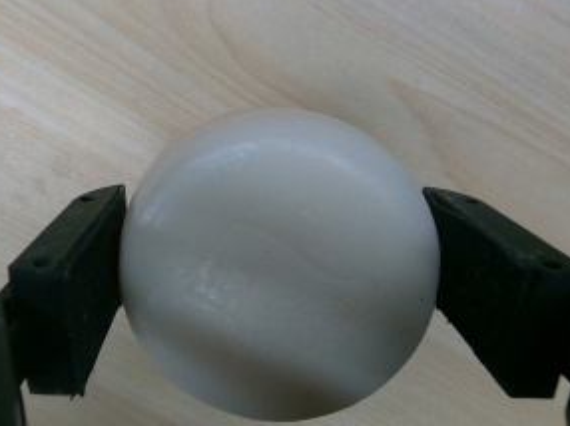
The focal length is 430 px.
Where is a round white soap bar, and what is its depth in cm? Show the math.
Position in the image: (280, 259)
Edges: (122, 264), (437, 264)
Span in pixels = 437 - 122 = 315 px
True span ≈ 6.0 cm
Depth = focal length * true span / span in pixels = 430 * 6.0 / 315 = 8.2 cm
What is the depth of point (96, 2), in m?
0.139
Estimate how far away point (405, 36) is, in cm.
14.0
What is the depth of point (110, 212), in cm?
8.6
